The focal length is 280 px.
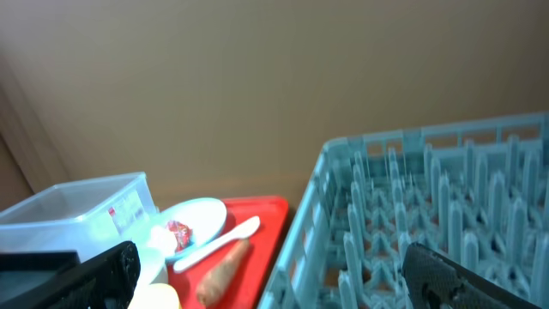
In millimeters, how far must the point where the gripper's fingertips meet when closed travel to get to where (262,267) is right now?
311

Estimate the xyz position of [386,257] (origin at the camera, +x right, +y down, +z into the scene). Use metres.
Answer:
(0.142, 0.129, 0.343)

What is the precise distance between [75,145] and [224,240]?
0.68 m

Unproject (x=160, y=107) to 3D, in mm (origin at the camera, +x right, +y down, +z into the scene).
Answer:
(-284, -118, 712)

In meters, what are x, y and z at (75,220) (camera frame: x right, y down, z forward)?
(-0.330, 0.111, 0.462)

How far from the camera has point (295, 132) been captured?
25.01 inches

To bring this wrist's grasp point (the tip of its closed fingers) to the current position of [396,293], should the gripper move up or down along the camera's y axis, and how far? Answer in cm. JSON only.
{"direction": "down", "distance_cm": 11.2}

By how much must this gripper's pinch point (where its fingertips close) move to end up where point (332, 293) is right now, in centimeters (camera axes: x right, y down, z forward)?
(6.8, 12.2, 21.5)

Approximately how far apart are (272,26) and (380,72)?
0.23 metres

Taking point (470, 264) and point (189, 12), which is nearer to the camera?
point (470, 264)

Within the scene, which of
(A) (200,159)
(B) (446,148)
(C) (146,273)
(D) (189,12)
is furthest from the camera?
(A) (200,159)

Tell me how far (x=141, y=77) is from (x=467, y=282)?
0.76 meters

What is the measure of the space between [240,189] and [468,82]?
1.667 ft

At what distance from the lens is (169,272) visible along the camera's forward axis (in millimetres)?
436

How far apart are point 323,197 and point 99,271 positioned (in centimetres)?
37.0

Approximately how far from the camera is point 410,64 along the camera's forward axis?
0.52 metres

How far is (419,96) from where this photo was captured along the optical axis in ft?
1.75

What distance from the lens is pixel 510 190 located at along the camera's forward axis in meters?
0.39

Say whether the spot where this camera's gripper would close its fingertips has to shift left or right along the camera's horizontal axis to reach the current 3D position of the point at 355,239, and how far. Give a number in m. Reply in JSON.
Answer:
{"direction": "right", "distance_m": 0.100}

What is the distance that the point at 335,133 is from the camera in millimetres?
610

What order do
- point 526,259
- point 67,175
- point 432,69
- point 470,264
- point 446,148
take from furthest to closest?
point 67,175
point 432,69
point 446,148
point 526,259
point 470,264

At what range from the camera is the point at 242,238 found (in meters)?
0.47

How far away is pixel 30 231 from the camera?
499mm

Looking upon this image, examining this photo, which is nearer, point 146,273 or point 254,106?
point 146,273

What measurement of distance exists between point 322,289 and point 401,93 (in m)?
0.40

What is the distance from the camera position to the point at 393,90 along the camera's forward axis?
0.54 meters

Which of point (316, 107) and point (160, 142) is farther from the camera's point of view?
point (160, 142)
